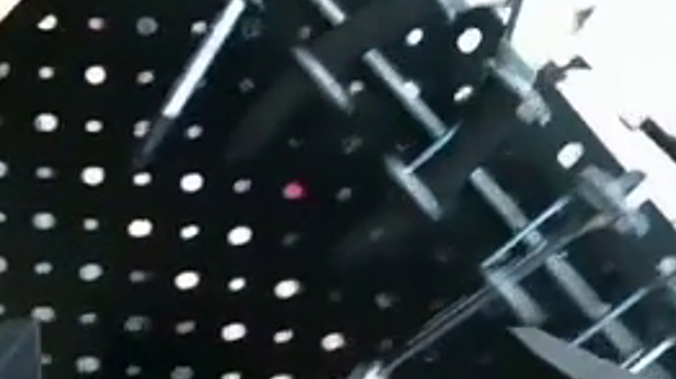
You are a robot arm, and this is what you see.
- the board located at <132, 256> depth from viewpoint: 30.4cm
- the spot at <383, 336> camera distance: 30.6cm
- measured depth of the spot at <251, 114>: 29.3cm
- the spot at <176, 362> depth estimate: 30.9cm
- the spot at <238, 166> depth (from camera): 29.7cm
